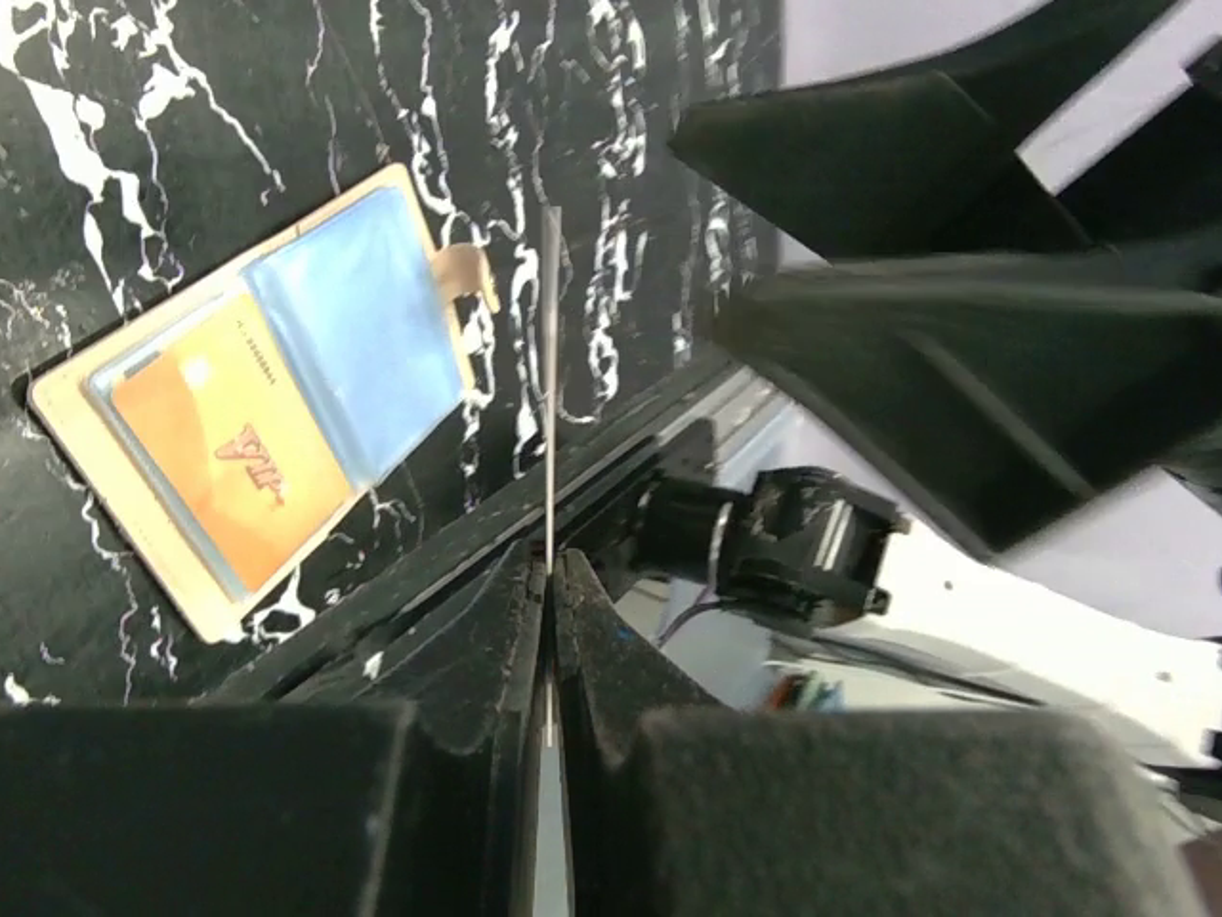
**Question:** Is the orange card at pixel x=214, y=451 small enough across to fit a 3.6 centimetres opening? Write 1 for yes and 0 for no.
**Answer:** 0

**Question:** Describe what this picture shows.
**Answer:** A dark gripper holds a thin, flat item above a black surface with white marbling, where an open card holder with a card in it lies near other robotic equipment.

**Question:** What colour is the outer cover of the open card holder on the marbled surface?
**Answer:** The outer cover is a light tan or beige.

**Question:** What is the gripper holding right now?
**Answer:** It is holding a thin, flat item, seen edge-on between its dark fingers.

